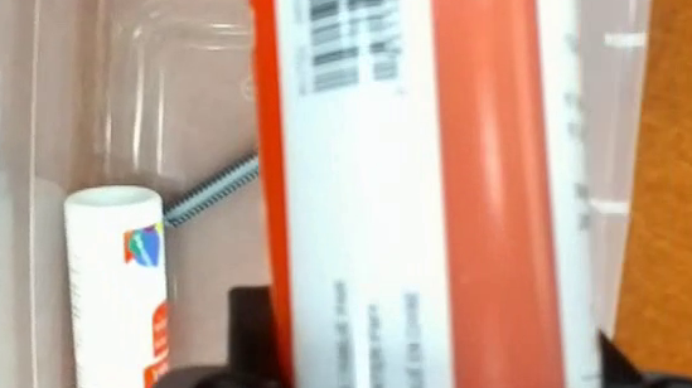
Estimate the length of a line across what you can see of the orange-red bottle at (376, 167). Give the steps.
Actual span: about 4.4 cm
Edge pixels: (262, 175), (582, 155)
Span in pixels = sqrt((582 - 262)^2 + (175 - 155)^2) = 321 px
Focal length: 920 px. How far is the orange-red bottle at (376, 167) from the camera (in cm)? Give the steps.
Depth = focal length * actual span / span in pixels = 920 * 4.4 / 321 = 12.6 cm
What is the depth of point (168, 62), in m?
0.52
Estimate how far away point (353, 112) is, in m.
0.12
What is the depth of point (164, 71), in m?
0.52
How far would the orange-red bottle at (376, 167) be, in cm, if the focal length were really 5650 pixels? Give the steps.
Depth = focal length * actual span / span in pixels = 5650 * 4.4 / 321 = 77.4 cm
